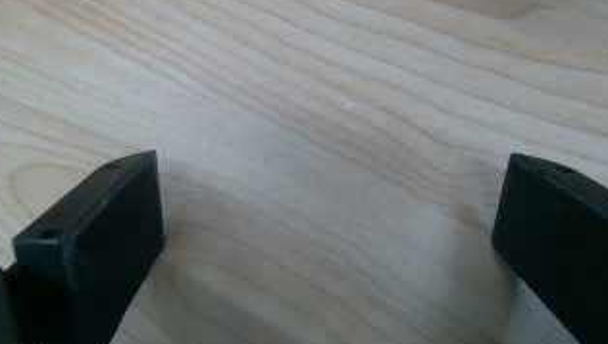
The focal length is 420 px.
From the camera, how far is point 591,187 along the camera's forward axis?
0.245 feet

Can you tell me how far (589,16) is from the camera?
0.138 m

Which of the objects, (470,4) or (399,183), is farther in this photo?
(470,4)

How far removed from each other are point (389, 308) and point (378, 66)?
7.0cm

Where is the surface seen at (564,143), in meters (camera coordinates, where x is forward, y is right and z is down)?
(0.117, 0.071, -0.008)

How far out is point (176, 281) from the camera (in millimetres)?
97

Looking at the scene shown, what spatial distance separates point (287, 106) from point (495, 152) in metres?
0.058

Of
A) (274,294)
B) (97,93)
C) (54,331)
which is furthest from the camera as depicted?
(97,93)

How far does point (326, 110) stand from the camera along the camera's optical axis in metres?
0.119

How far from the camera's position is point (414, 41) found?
131 mm

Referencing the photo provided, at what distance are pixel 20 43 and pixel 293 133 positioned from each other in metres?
0.093

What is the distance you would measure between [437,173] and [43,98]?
114 millimetres

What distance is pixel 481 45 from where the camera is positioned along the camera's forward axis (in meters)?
0.131

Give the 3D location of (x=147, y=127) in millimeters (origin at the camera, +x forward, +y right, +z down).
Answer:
(115, -44, -12)

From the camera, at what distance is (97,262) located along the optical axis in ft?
0.212

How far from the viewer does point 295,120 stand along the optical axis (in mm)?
117

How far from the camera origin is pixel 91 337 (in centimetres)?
6.4

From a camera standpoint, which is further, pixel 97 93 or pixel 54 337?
pixel 97 93

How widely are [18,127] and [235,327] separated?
8.3 cm

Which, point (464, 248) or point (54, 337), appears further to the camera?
point (464, 248)

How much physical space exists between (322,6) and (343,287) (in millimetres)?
90

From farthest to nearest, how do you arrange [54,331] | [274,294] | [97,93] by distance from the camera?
1. [97,93]
2. [274,294]
3. [54,331]

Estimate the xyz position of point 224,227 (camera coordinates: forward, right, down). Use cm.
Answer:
(10.3, -2.0, 1.4)
